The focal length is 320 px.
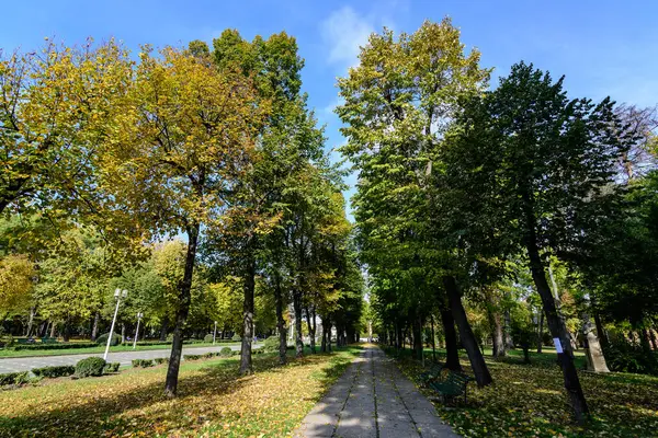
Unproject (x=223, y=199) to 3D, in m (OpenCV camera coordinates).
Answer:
(-4.62, -0.84, 13.90)

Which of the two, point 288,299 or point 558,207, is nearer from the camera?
point 558,207

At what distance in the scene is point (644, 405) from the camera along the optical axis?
28.5 feet

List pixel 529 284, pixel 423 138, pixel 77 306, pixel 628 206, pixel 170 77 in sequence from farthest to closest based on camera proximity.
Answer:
pixel 77 306, pixel 529 284, pixel 423 138, pixel 170 77, pixel 628 206

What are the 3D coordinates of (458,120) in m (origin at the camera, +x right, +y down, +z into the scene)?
(4.33, -3.27, 10.62)

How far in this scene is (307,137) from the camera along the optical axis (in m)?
18.5

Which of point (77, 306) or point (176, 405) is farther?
point (77, 306)

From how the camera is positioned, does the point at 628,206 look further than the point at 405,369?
No

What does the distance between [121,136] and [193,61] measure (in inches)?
229

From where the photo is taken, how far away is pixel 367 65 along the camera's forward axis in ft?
53.5

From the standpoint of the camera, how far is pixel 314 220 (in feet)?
73.8

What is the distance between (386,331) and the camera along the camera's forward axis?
2308 inches

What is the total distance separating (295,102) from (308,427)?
17.4 metres

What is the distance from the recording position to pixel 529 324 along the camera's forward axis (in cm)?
3044

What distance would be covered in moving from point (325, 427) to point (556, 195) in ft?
25.1

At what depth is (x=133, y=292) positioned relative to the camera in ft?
145

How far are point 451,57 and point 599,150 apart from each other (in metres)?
9.01

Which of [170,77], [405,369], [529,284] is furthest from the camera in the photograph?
[529,284]

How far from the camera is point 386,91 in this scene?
53.3ft

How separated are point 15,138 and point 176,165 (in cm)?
573

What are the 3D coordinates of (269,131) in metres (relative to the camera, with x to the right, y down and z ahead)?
(-3.30, -4.81, 17.59)

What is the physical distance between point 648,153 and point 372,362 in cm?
2051

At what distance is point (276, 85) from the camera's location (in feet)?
65.1
